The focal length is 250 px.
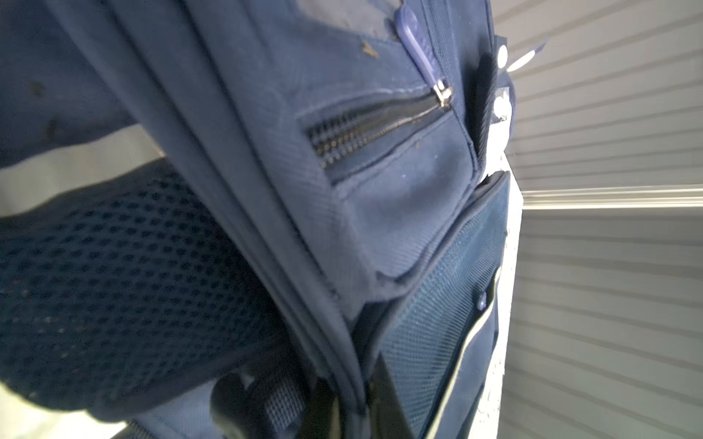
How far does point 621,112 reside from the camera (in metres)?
0.447

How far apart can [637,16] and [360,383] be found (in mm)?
554

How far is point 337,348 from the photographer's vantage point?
74 mm

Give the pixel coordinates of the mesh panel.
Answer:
[114, 284]

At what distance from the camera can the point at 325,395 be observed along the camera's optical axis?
69 millimetres

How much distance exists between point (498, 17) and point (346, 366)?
20.28 inches

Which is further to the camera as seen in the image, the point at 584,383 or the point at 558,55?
the point at 584,383

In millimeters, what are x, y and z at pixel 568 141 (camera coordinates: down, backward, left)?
(-159, -535, -474)

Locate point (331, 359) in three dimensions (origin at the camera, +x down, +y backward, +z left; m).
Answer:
(0.040, -0.075, 0.006)

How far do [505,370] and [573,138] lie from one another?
1.785ft

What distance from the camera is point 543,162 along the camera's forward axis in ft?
2.005

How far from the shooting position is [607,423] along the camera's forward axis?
1.627 feet

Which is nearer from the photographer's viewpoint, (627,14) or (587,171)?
(627,14)

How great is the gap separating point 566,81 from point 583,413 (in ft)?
2.067

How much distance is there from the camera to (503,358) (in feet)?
1.961

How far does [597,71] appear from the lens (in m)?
0.405

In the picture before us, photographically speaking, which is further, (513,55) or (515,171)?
(515,171)

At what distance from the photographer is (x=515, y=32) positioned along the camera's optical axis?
0.396 metres
